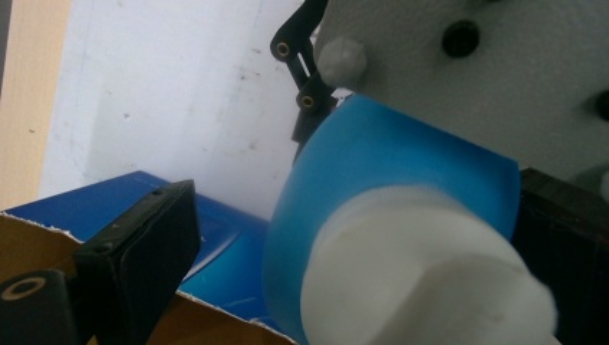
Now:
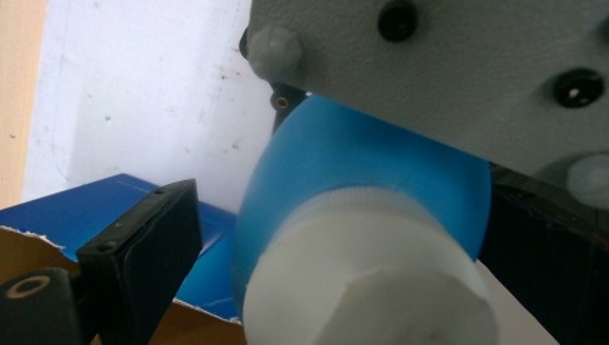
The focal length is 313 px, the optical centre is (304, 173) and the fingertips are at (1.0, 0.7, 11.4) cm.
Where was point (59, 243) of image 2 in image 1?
[81, 239]
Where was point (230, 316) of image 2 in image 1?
[250, 317]
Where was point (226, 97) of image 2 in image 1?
[245, 97]
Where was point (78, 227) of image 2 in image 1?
[98, 223]
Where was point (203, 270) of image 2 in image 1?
[221, 270]
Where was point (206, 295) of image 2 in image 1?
[225, 295]
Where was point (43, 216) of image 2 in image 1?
[64, 211]
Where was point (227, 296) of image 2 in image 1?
[249, 297]
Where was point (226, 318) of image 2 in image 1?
[245, 319]
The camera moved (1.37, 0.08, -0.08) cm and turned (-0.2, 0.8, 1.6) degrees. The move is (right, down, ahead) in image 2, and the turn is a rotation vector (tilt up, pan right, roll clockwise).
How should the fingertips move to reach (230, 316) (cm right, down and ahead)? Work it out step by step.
In image 1: (250, 317)
Lens distortion: small
Without the rotation = (250, 317) rotated by (0.2, -0.8, -1.6) degrees = (250, 318)
Disparity in x = 250 - 230 = 20 px
Pixels from centre = 250 - 304 = -54 px
Depth = (focal length * move right - pixels from centre * move ahead) / disparity = (313 * 1.37 - (-54) * (-0.08)) / 20 = (428.81 - 4.32) / 20 = 424.49 / 20 = 21.2 cm
Right of the camera = (x - centre x) * depth / focal length = (230 - 304) * 21.2 / 313 = -5.0 cm
Down from the camera = (y - centre y) * depth / focal length = (316 - 173) * 21.2 / 313 = 9.7 cm
Offset = (right, down, depth) - fingertips = (-5.0, 9.7, 21.2) - (1.0, 0.7, 11.4) = (-6.0, 9.0, 9.8) cm
Would closing now pinch that exact spot? no
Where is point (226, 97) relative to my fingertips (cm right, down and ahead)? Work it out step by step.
In image 1: (245, 97)
Lens distortion: small
Without the rotation = (245, 97) rotated by (0.2, -0.8, -1.6) degrees = (238, 97)
Disparity in x = 238 - 226 = 12 px
Pixels from centre = 238 - 304 = -66 px
Depth = (focal length * move right - pixels from centre * move ahead) / disparity = (313 * 1.37 - (-66) * (-0.08)) / 12 = (428.81 - 5.28) / 12 = 423.53 / 12 = 35.3 cm
Right of the camera = (x - centre x) * depth / focal length = (226 - 304) * 35.3 / 313 = -8.8 cm
Down from the camera = (y - centre y) * depth / focal length = (97 - 173) * 35.3 / 313 = -8.6 cm
Offset = (right, down, depth) - fingertips = (-8.8, -8.6, 35.3) - (1.0, 0.7, 11.4) = (-9.8, -9.3, 23.9) cm
Would closing now pinch that exact spot? no
